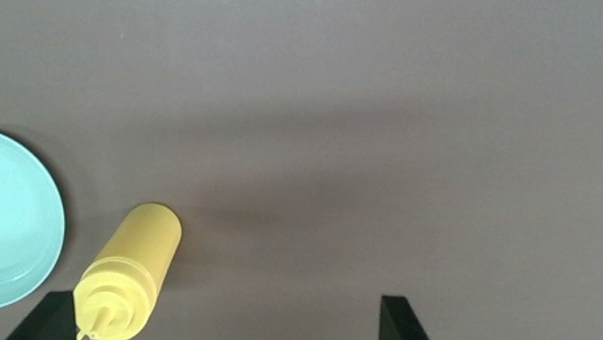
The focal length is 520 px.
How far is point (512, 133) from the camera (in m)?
0.556
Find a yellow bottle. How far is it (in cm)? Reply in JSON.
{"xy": [116, 292], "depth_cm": 39.1}
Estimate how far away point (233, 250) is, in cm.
56.8
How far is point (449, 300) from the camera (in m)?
0.583
